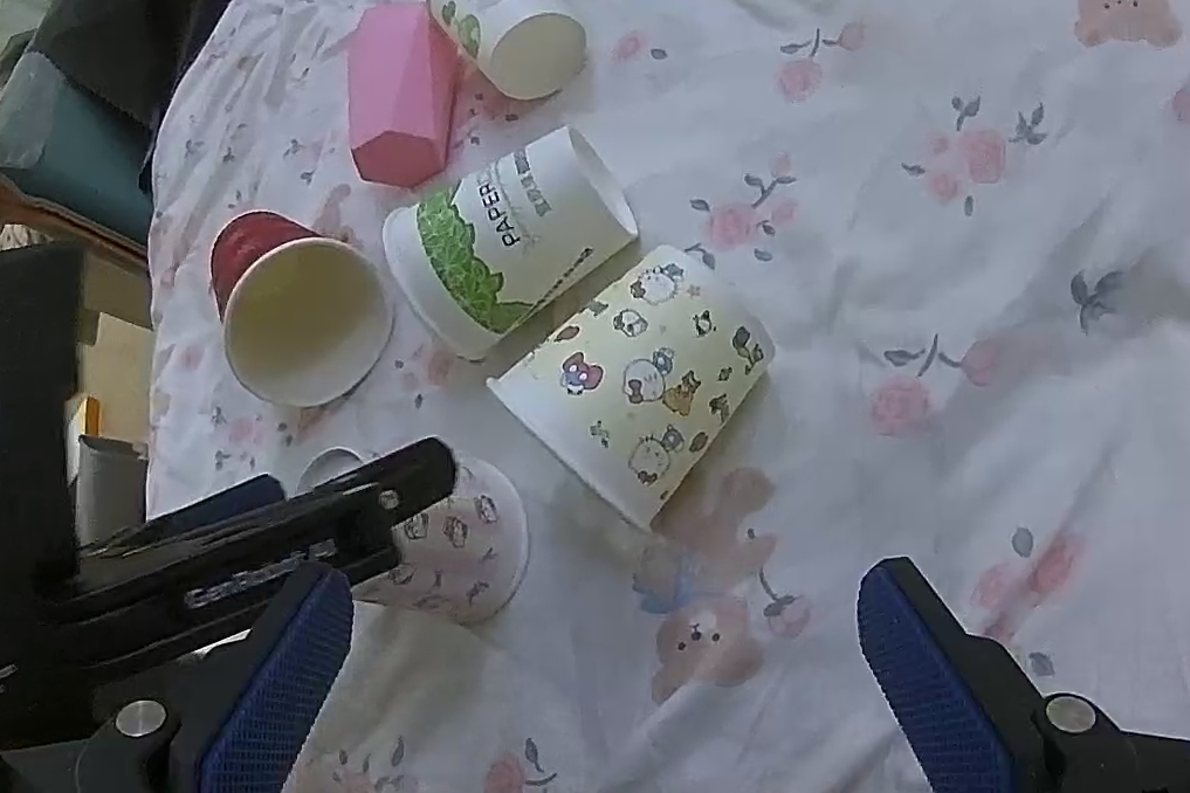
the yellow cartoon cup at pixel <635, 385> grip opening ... 0.071 meters
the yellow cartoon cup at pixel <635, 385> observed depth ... 0.204 meters
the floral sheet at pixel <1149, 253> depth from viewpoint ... 0.171 meters
